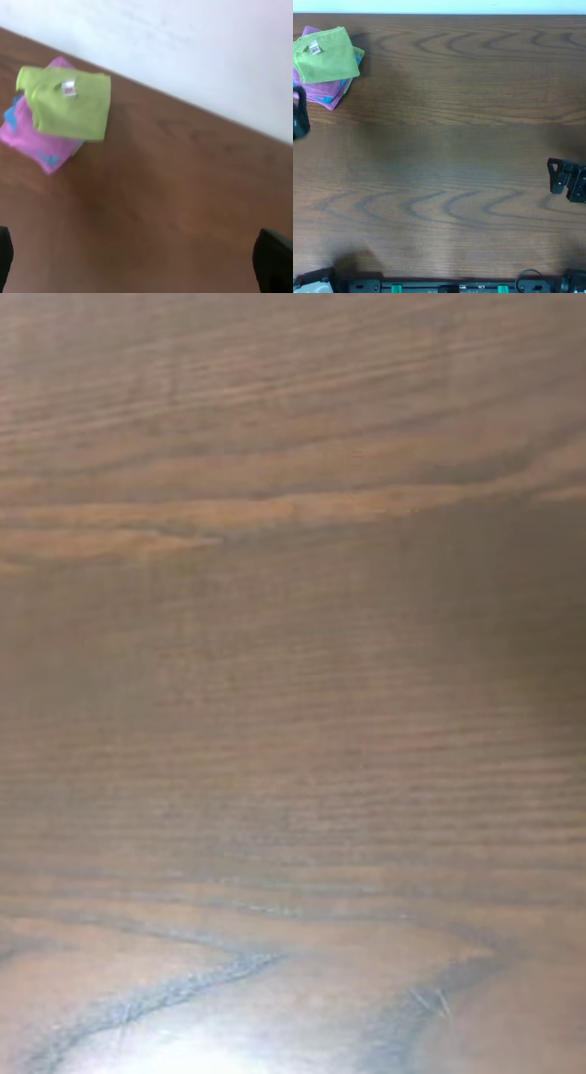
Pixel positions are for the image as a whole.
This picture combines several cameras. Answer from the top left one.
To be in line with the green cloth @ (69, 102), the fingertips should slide 0.102 meters to the left.
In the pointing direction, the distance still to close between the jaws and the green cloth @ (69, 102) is 0.359 meters.
